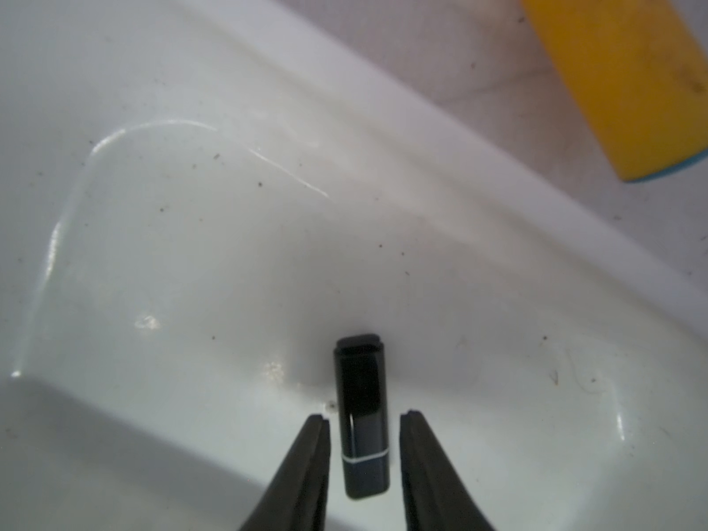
Seen from the wrist camera, the yellow block is offset from the fingertips by 6 cm to the right.
Looking down the gripper's axis, the fingertips are behind the yellow block by 2 cm.
The gripper's remaining advance to be level with the black drive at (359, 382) is 1 cm.
